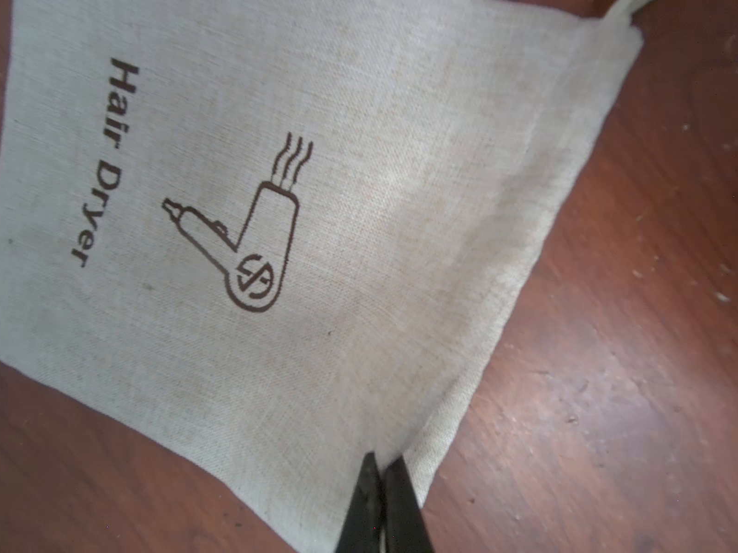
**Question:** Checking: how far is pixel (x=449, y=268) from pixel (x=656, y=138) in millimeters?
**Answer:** approximately 80 mm

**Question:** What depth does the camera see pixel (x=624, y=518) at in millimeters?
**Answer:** approximately 115 mm

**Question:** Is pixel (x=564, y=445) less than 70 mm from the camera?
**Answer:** no

